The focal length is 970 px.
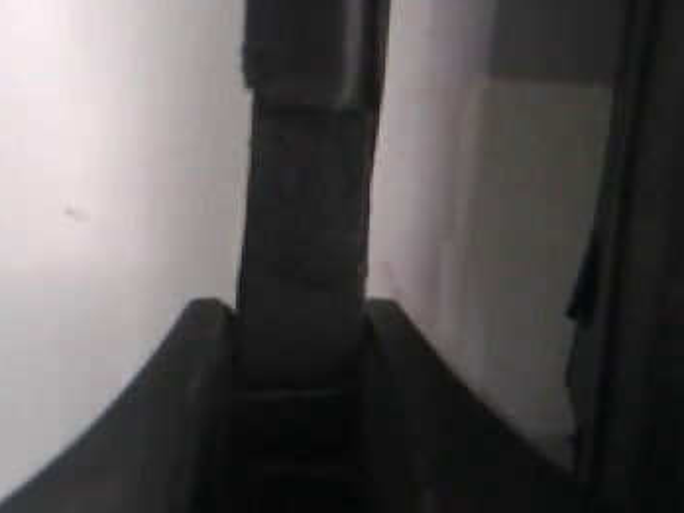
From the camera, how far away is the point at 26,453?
0.488ft

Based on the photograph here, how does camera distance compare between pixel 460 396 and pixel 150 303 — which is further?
pixel 150 303

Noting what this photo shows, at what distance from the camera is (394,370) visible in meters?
0.099

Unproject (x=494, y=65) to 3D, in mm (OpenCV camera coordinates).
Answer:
(21, -26, 134)

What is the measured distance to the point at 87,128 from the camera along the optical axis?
5.16 inches

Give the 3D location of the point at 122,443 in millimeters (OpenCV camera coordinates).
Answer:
(-19, 16, 83)

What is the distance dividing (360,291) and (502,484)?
3.7cm

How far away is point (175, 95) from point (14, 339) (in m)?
0.044

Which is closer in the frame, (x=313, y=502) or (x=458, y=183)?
(x=313, y=502)

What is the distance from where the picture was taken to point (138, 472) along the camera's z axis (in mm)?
78

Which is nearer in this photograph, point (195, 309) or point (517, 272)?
point (195, 309)

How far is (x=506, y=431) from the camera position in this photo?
88 millimetres

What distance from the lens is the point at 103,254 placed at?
0.450ft

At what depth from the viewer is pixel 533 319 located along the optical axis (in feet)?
0.470

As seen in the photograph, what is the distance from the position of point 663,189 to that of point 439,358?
0.090ft

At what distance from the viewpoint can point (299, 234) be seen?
0.357 ft

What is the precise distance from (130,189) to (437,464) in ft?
0.228

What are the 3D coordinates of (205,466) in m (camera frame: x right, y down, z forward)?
(-0.013, 0.019, 0.092)

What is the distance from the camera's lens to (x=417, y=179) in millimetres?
140

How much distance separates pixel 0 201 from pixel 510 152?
7.2 cm

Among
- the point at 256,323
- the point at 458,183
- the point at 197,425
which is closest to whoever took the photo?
the point at 197,425

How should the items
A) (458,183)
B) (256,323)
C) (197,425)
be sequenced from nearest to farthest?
(197,425) → (256,323) → (458,183)

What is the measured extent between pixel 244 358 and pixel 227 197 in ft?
0.097
